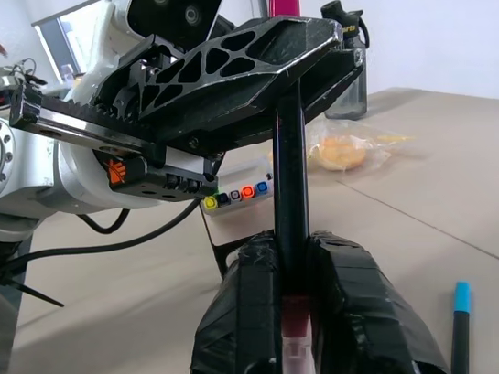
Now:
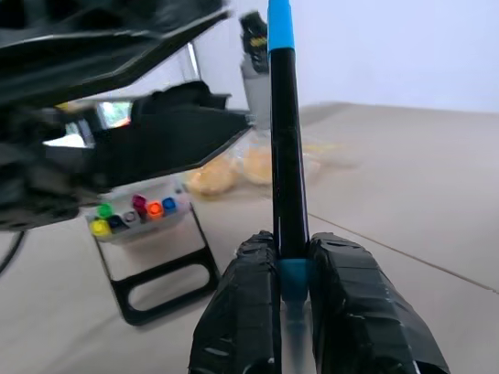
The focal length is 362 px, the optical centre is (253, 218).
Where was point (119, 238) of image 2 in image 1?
[222, 212]
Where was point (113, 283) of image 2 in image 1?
[214, 247]
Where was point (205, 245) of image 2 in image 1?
hidden
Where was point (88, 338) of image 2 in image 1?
[192, 289]
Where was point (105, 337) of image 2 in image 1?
[206, 290]
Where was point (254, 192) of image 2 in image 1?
[328, 177]
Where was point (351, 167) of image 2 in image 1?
[420, 159]
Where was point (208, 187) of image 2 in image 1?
hidden
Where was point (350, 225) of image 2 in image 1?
[416, 213]
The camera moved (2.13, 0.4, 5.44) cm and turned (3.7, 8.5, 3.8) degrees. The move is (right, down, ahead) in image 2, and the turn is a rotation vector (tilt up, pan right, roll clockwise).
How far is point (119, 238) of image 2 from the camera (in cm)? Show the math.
In image 1: (222, 212)
Lens distortion: small
With the camera's turn undone = (222, 212) rotated by (-3.7, -8.5, -3.8) degrees = (167, 239)
Shift in x = 167 - 119 = 48 px
Pixels from centre = 167 - 253 = -86 px
Depth = (focal length × move right - pixels from centre × move ahead) / shift = (362 × 2.13 - (-86) × 5.44) / 48 = (771.06 - (-467.84)) / 48 = 1238.9 / 48 = 25.8 cm
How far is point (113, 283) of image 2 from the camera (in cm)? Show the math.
In image 1: (214, 247)
Lens distortion: small
With the camera's turn undone = (214, 247) rotated by (-3.7, -8.5, -3.8) degrees = (161, 276)
Shift in x = 161 - 113 = 48 px
Pixels from centre = 161 - 253 = -92 px
Depth = (focal length × move right - pixels from centre × move ahead) / shift = (362 × 2.13 - (-92) × 5.44) / 48 = (771.06 - (-500.48)) / 48 = 1271.54 / 48 = 26.5 cm
